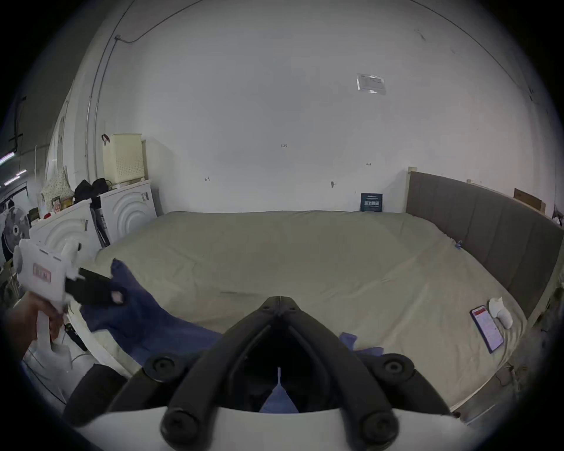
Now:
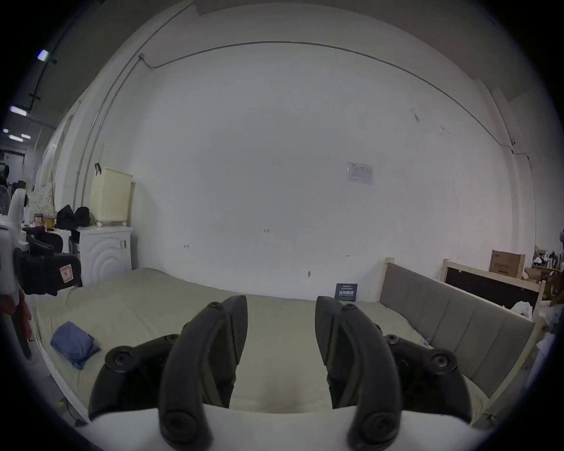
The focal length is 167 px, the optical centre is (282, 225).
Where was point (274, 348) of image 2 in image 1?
[305, 246]
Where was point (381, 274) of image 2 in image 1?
[405, 184]
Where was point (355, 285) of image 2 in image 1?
[380, 195]
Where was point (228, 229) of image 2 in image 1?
[245, 151]
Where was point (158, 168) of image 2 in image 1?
[165, 117]
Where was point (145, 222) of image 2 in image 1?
[163, 170]
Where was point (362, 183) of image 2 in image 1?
[373, 92]
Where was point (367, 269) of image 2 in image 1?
[390, 179]
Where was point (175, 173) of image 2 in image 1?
[183, 115]
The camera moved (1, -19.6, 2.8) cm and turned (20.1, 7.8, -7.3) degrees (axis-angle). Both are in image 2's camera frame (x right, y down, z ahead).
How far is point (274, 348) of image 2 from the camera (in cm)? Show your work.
In image 1: (305, 246)
Lens distortion: too large to triangulate
Depth ≈ 56.5 cm
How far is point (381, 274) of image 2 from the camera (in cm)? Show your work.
In image 1: (405, 184)
Lens distortion: too large to triangulate
Depth ≈ 113.4 cm
